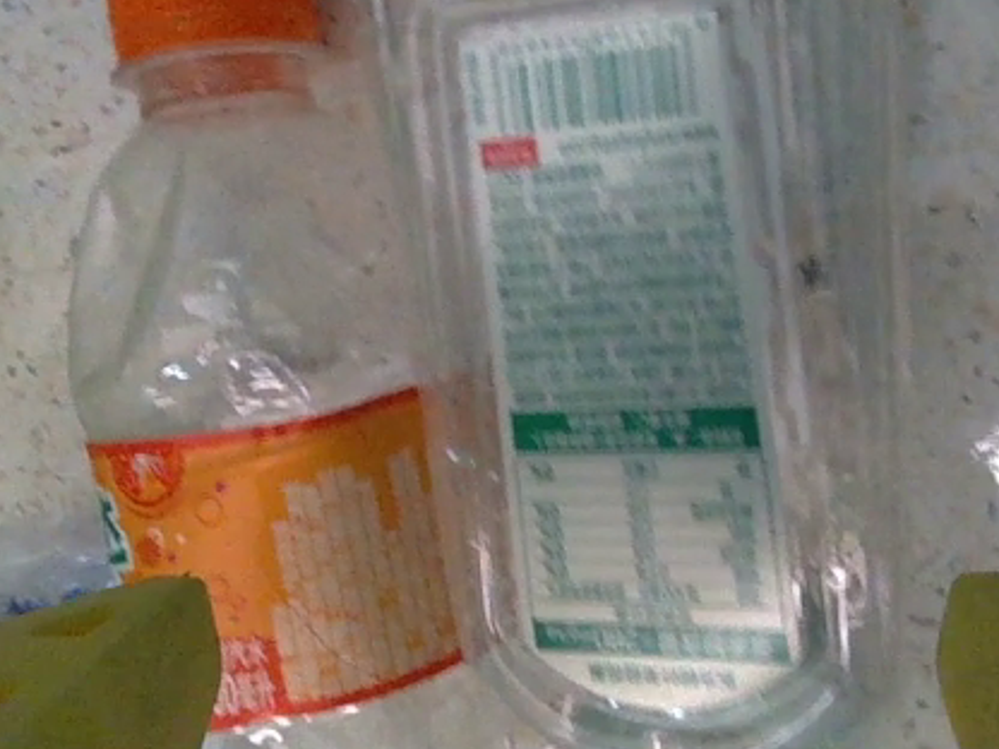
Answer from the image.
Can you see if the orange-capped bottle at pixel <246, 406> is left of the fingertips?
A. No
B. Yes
B
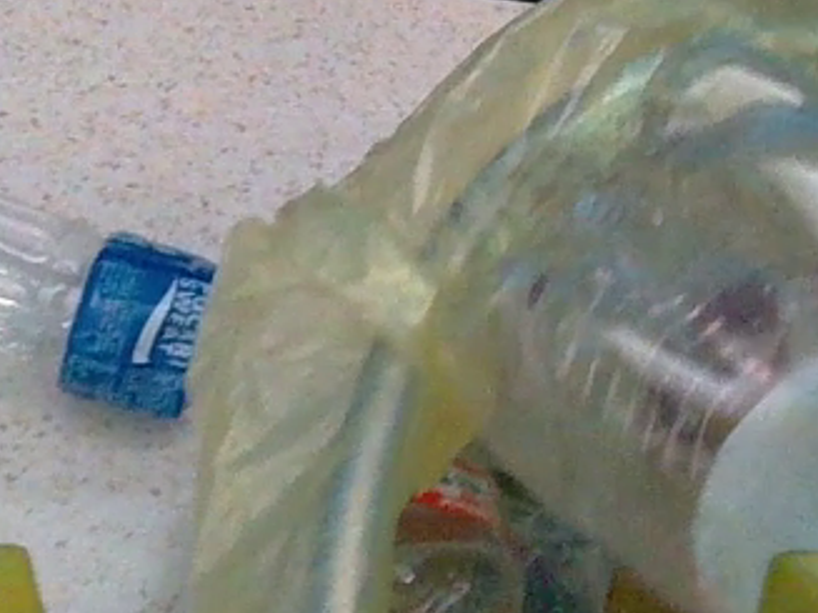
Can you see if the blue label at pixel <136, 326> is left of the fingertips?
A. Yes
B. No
A
